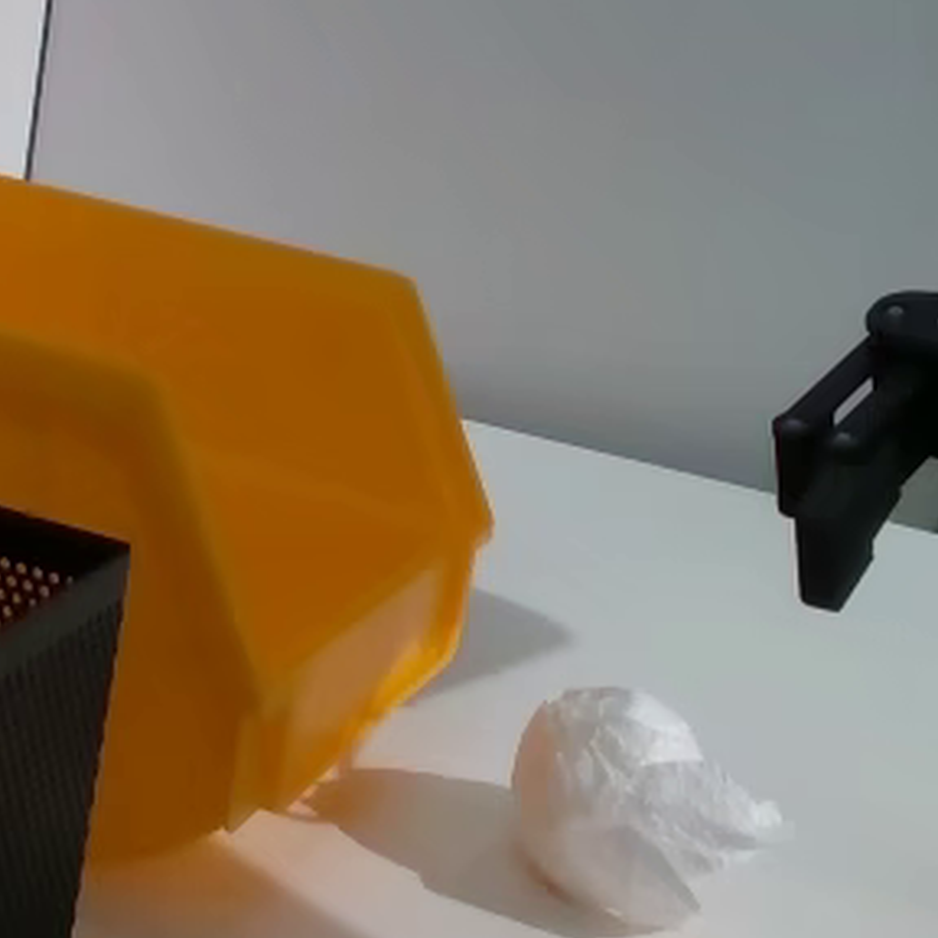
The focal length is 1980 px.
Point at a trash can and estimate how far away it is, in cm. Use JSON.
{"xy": [56, 392], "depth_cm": 40.4}
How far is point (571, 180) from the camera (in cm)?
83.1
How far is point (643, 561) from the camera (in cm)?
68.8
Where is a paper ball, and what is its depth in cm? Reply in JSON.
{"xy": [636, 806], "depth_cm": 44.5}
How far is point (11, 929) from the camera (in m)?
0.326
